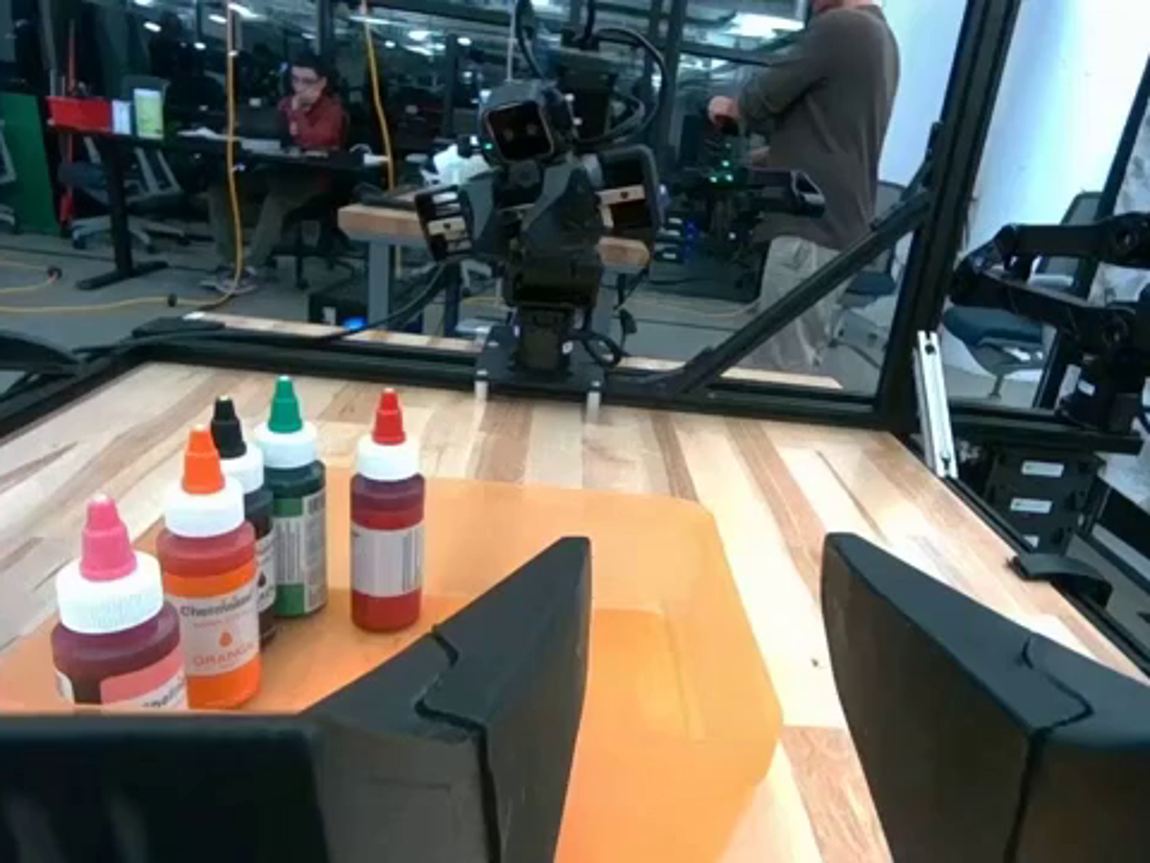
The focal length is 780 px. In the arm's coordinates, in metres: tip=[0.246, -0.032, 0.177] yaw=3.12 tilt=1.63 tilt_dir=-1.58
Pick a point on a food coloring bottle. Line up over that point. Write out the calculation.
Food coloring bottle: pixel (118, 660)
Spot straight below the gripper: below the image
Error right in the image ≈ -0.159 m
Error up in the image ≈ 0.107 m
Image right, in the arm's axes = (cos(yaw), sin(yaw)) = (cos(3.12), sin(3.12)) = (-1.000, 0.022)
Image up, in the arm's axes = (-sin(yaw), cos(yaw)) = (-0.022, -1.000)
Move = error right × image right + error up × image up = -0.159 × (-1.000, 0.022) + 0.107 × (-0.022, -1.000) = (0.157, -0.110) m
Goal = tip + move = (0.246, -0.032) + (0.157, -0.110) = (0.403, -0.142) m
Distance to move = √(0.157² + (-0.110)²) = 0.192 m
Already lined up (within 0.02 m)? 0.192 ≥ 0.02, so no
